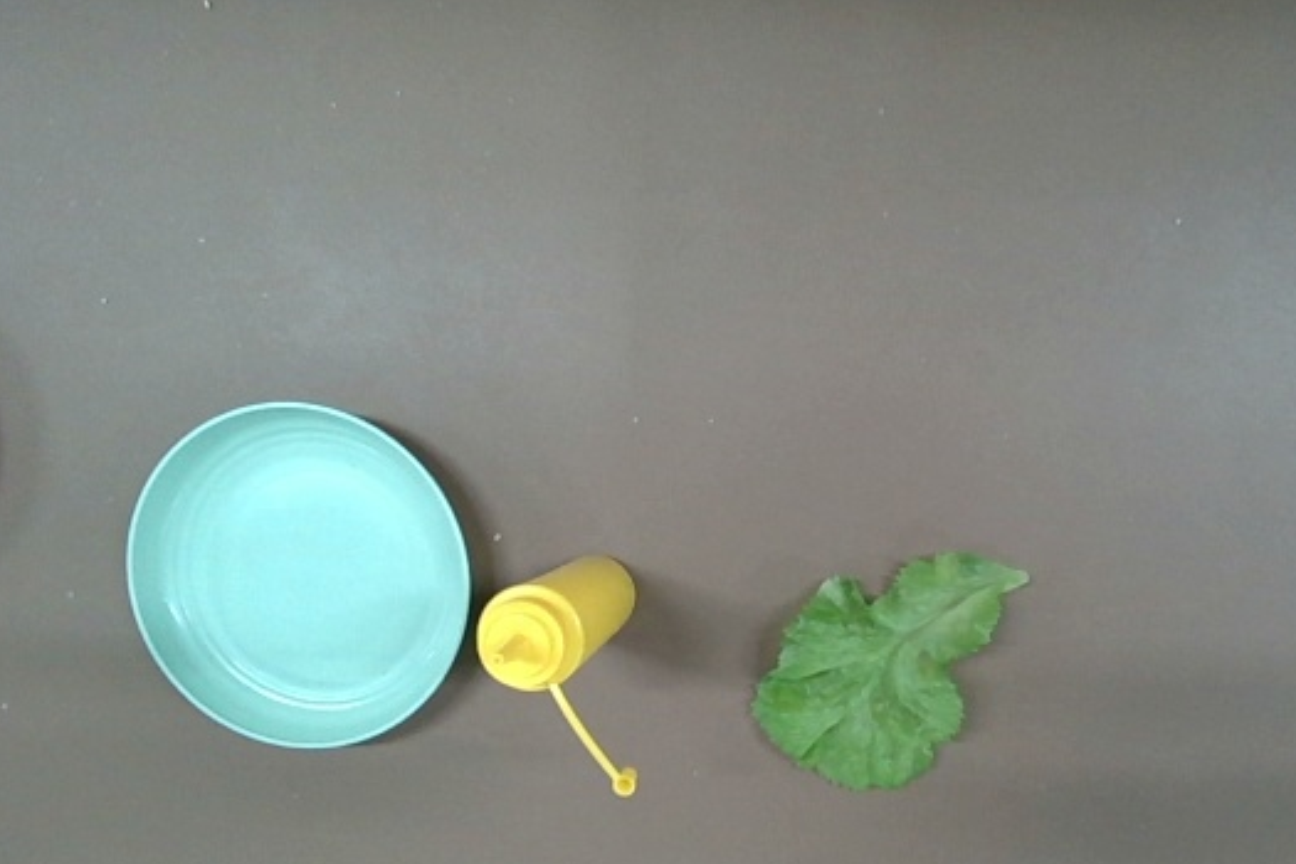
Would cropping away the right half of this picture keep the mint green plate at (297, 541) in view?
yes

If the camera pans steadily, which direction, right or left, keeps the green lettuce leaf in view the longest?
right

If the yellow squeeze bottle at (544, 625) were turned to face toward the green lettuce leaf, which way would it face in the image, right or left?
right

